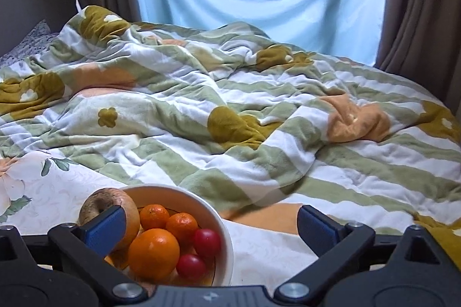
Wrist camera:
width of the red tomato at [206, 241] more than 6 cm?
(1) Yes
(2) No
(2) No

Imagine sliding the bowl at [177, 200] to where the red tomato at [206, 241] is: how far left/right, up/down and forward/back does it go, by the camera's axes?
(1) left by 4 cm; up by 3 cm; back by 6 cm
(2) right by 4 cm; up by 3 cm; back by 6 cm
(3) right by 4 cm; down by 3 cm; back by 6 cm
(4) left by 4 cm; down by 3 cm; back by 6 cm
(3) right by 4 cm; down by 3 cm; back by 6 cm

